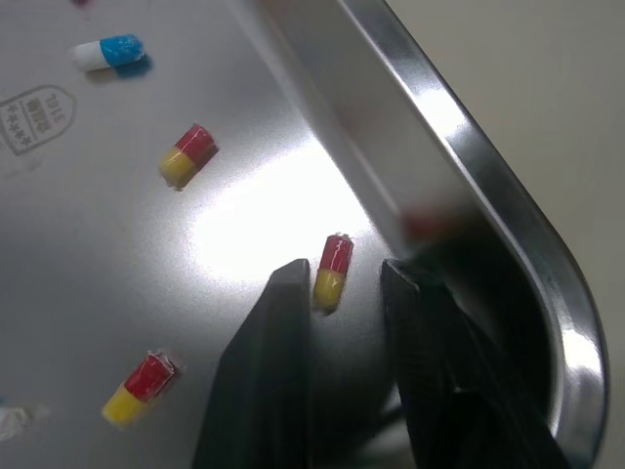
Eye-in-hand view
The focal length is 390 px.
At full length, the red-yellow capsule at (337, 251) measures close to 2.0 cm.
Relative to the camera, the blue-white capsule at (115, 51) sits at a depth of 11.5 cm.
